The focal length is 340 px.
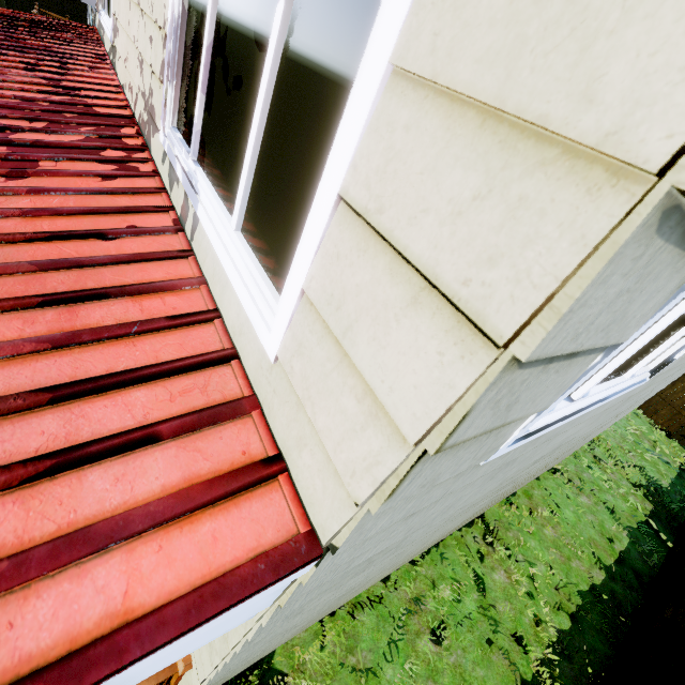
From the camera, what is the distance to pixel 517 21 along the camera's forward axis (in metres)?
0.45

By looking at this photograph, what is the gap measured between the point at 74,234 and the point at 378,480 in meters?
1.77

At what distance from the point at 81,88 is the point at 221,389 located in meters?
3.67

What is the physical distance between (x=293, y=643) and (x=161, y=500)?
4.14 m

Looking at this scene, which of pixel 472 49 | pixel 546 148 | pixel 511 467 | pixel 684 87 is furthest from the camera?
pixel 511 467

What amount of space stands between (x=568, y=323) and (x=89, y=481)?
1.14m

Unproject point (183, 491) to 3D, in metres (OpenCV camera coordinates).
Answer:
(-0.43, 0.40, 0.92)

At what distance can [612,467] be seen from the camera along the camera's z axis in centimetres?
888

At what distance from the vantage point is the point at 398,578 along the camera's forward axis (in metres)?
4.77

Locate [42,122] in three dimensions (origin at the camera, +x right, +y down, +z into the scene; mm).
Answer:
(-2133, -1563, 2434)

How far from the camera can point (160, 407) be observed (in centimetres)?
109

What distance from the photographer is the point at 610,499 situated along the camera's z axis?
313 inches

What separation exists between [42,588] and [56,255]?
1.32m

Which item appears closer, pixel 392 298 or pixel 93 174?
pixel 392 298

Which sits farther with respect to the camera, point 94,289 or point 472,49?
point 94,289

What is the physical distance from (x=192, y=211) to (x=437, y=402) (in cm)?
166

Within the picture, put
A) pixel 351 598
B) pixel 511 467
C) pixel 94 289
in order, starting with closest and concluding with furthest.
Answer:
pixel 94 289 → pixel 511 467 → pixel 351 598

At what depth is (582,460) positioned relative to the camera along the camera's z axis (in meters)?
8.61

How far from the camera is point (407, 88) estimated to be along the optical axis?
24.1 inches

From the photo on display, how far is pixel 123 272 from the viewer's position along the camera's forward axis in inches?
59.2

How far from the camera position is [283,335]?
3.32 feet

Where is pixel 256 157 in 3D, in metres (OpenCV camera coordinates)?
(-0.31, -0.65, 1.21)

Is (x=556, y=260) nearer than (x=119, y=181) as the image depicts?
Yes
